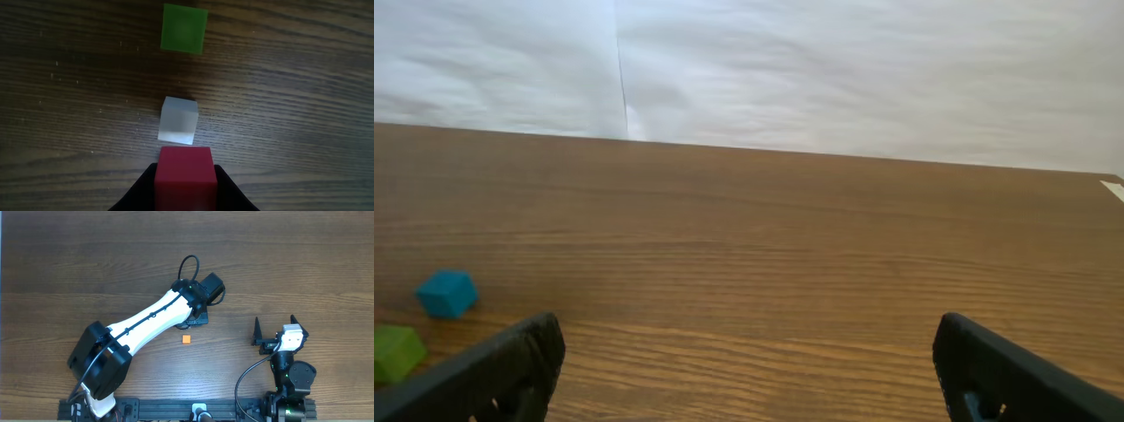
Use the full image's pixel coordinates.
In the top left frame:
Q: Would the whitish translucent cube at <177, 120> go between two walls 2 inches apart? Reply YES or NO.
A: YES
